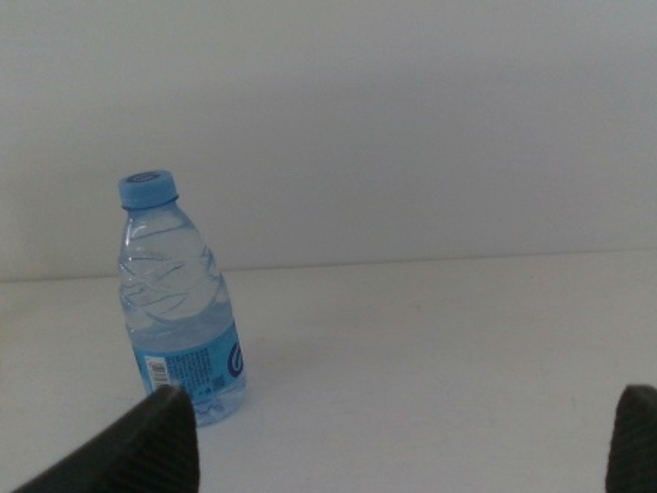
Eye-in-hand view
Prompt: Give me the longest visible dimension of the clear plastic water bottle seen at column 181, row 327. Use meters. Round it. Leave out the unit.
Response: 0.16

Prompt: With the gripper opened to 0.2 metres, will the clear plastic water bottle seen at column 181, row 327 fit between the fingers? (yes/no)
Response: Yes.

